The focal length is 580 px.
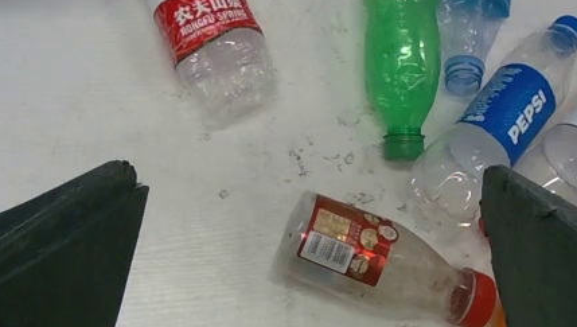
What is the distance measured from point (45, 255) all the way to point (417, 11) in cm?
38.8

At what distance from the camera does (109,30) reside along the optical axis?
18.13 inches

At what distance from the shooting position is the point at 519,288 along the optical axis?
0.118 m

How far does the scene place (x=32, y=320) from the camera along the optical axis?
0.333 feet

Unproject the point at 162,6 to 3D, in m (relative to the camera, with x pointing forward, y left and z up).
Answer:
(0.424, 0.092, 0.115)

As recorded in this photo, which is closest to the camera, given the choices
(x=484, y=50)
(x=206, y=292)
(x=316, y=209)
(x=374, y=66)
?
(x=316, y=209)

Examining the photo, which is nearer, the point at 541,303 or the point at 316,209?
the point at 541,303

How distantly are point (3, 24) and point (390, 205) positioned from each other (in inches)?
12.86

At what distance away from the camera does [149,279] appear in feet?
1.334

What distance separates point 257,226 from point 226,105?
9.3 cm

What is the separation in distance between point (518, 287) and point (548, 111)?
0.360 m

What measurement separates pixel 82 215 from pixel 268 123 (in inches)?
13.33

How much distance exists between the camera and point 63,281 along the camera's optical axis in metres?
0.112

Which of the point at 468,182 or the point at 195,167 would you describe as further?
the point at 195,167

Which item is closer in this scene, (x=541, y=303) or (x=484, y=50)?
(x=541, y=303)

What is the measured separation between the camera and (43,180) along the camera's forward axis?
41.8 centimetres

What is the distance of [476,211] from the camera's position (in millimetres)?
406

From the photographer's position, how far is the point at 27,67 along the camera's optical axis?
0.442 m

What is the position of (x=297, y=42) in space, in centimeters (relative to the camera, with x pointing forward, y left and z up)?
(48.0, -0.8, 10.1)

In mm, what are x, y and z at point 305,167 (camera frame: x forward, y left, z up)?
(446, -14, -2)

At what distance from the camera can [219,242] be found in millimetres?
420

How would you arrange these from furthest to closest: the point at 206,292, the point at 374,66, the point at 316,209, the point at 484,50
1. the point at 484,50
2. the point at 374,66
3. the point at 206,292
4. the point at 316,209

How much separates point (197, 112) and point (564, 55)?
30.1 centimetres
